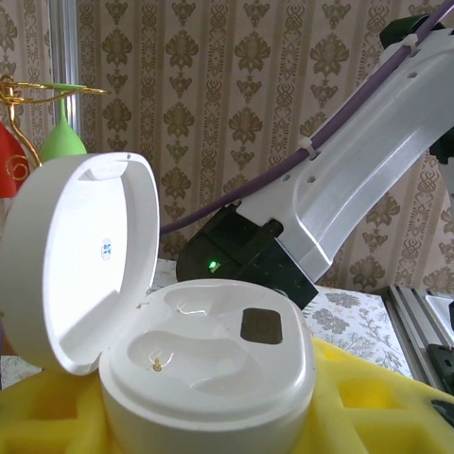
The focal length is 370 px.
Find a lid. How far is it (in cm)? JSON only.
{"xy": [81, 226], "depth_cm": 7.7}
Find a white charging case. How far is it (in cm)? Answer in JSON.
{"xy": [203, 361], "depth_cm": 6.6}
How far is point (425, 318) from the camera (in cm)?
63.6
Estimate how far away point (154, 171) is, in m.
0.815
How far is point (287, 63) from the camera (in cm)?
68.9
